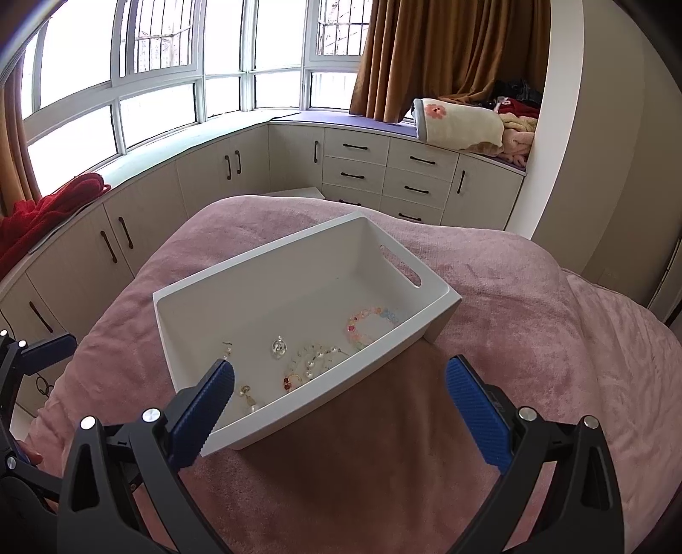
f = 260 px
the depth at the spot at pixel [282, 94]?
About 5.5 feet

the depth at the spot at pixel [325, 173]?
About 4.5 feet

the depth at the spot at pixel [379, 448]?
About 0.8 feet

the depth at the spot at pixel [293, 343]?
About 1.0 feet

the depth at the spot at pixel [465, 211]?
About 4.1 feet

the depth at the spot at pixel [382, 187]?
About 4.4 feet

